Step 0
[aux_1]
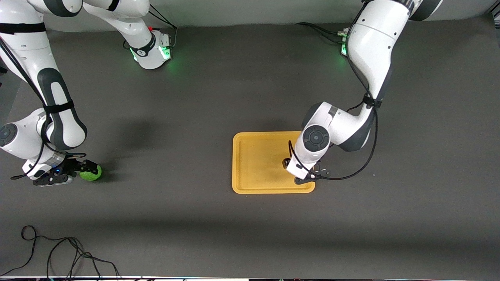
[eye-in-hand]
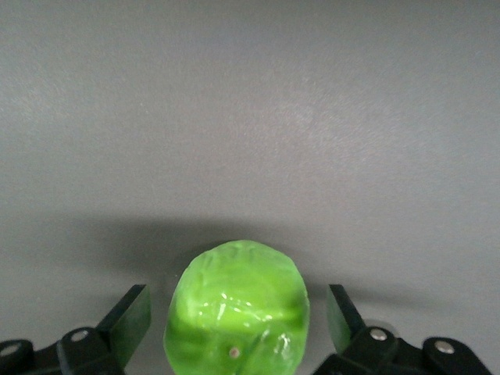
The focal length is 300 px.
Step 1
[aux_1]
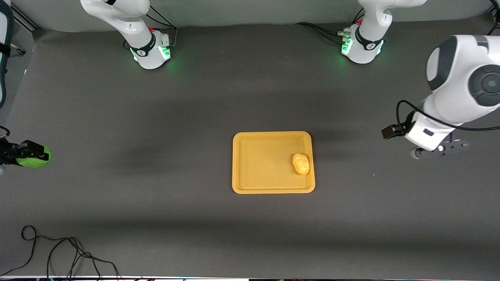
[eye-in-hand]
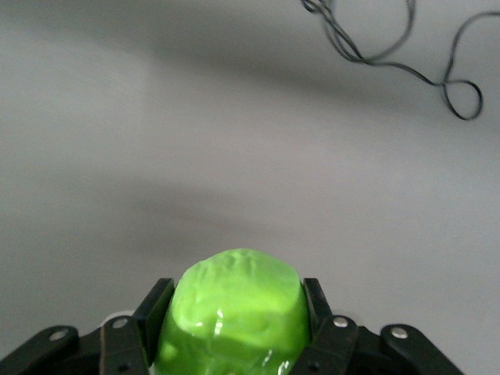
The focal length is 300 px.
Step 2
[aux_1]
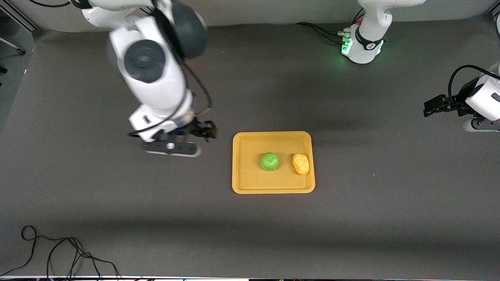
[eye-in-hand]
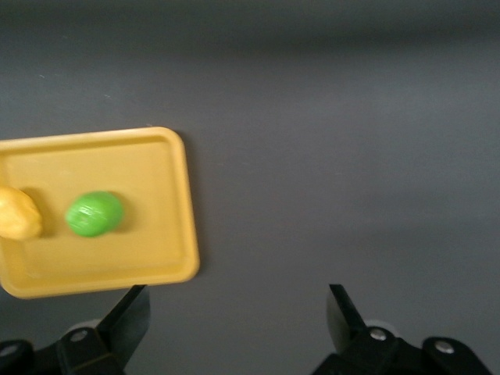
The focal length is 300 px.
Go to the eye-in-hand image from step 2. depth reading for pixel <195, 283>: 54.7 cm.
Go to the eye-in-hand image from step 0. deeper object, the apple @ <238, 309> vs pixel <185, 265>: Pixel <185, 265>.
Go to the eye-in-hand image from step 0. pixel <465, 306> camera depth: 17.9 cm.
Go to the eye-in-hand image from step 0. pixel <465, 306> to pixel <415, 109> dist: 12.2 cm.
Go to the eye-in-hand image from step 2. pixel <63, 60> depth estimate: 47.6 cm.
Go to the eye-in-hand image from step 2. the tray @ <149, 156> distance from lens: 50.5 cm.
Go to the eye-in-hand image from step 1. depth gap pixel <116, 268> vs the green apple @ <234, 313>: 39.5 cm.
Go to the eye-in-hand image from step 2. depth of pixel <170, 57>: 48.5 cm.
